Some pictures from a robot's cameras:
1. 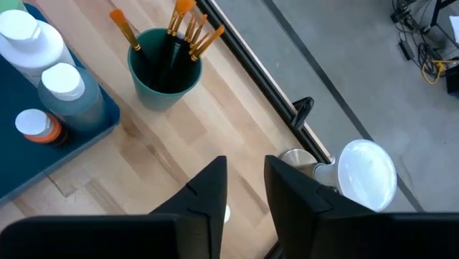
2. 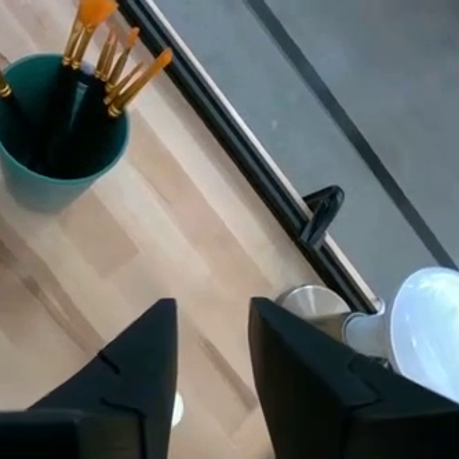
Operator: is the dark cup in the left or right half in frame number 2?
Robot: Left
